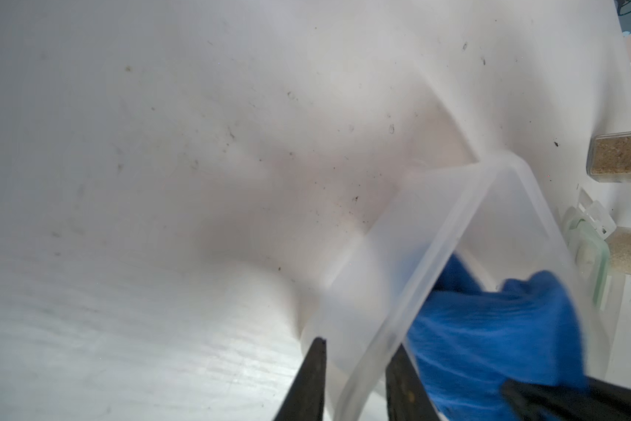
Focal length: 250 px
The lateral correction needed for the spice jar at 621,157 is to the right.
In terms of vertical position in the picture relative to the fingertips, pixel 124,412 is further down.
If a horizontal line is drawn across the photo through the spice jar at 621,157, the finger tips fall below it.
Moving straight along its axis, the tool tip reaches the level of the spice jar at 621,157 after 0.224 meters.
